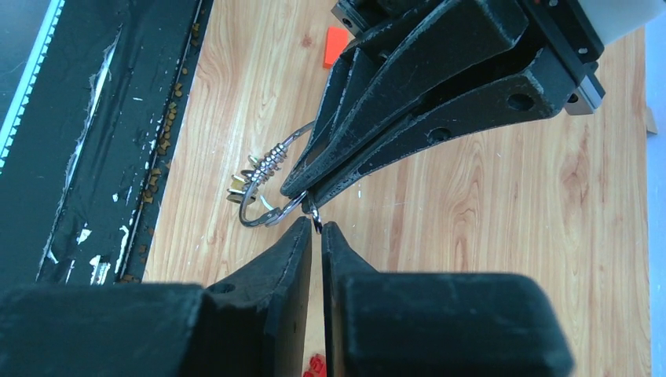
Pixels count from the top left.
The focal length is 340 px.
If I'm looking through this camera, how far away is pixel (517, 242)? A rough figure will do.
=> Roughly 46 centimetres.
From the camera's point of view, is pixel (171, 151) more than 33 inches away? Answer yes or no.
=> No.
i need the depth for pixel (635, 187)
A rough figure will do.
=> It's about 54 centimetres away.
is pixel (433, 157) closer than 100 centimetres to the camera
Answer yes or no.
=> Yes.
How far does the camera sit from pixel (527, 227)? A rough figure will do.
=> The depth is 47 centimetres.
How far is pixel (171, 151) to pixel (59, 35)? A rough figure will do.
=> 16 centimetres or so.
